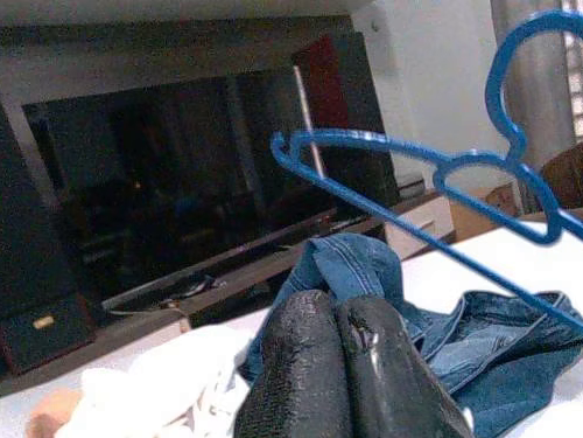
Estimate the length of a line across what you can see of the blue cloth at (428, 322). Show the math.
True span ≈ 23.2 cm
Endpoints: (305, 244), (550, 399)
Span in the image = sqrt((550 - 305)^2 + (399 - 244)^2) = 290 px
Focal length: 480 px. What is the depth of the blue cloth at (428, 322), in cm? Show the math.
Depth = focal length * true span / span in the image = 480 * 23.2 / 290 = 38.4 cm
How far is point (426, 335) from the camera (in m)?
0.449
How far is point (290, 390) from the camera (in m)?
0.064
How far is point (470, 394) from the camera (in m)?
0.335
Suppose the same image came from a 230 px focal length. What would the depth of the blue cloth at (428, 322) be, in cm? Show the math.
Depth = focal length * true span / span in the image = 230 * 23.2 / 290 = 18.4 cm
